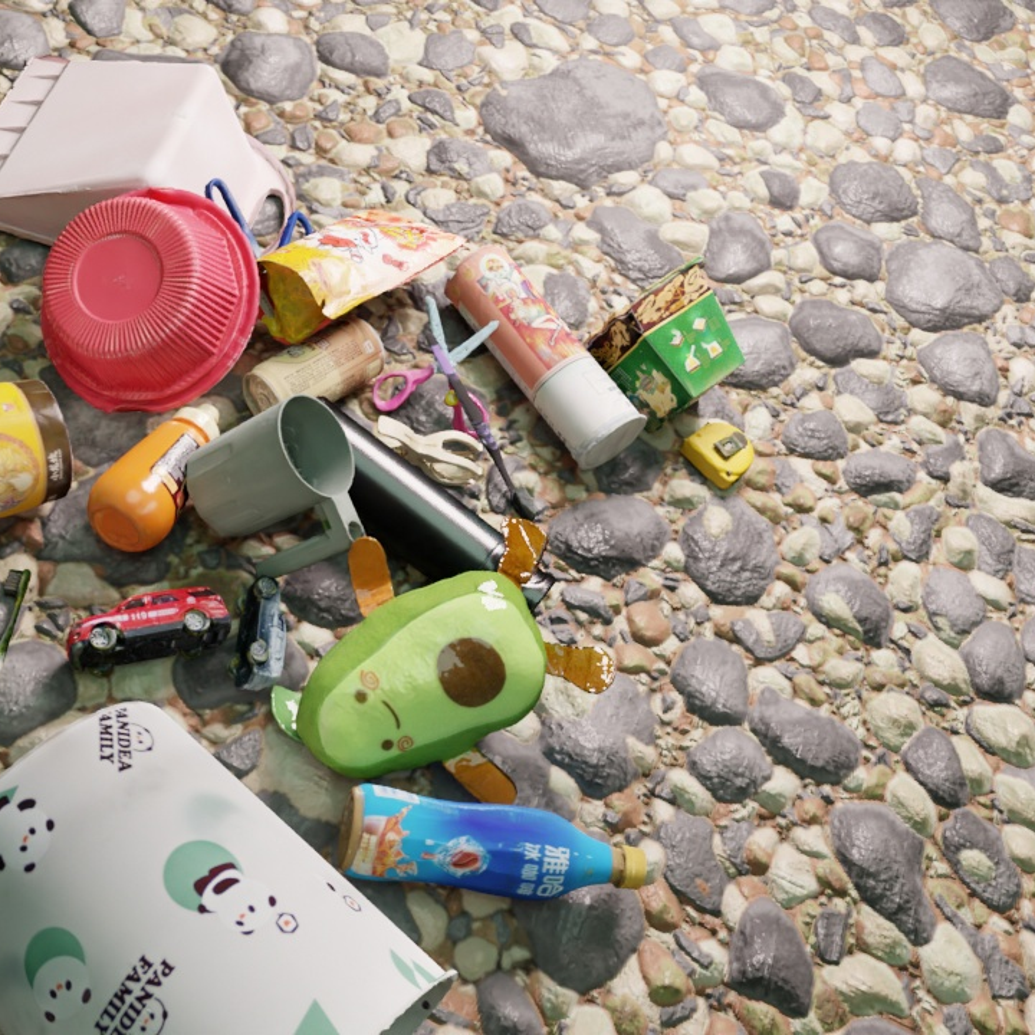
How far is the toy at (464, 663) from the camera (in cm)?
96.9
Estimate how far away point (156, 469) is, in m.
1.003
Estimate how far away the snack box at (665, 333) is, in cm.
119.6
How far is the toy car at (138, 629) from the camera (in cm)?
96.7
